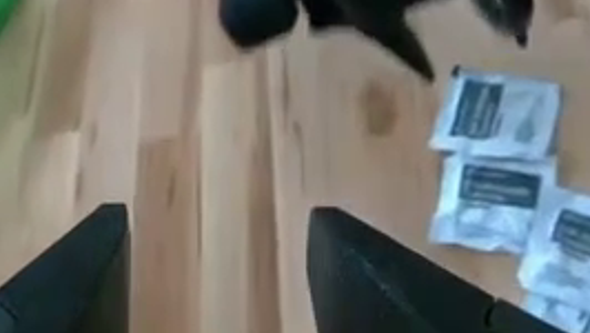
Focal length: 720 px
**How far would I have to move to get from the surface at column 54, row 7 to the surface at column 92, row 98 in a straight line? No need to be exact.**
11 centimeters

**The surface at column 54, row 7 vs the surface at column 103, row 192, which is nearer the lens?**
The closer one is the surface at column 103, row 192.

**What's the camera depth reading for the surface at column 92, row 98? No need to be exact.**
Roughly 48 centimeters from the viewpoint.

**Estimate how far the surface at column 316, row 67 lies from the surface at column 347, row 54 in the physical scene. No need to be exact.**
About 2 centimeters.

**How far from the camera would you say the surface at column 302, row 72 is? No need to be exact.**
Around 45 centimeters.

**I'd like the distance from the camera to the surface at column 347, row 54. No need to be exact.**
Estimated at 45 centimeters.

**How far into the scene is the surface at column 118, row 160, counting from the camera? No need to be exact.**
Looks like 45 centimeters.

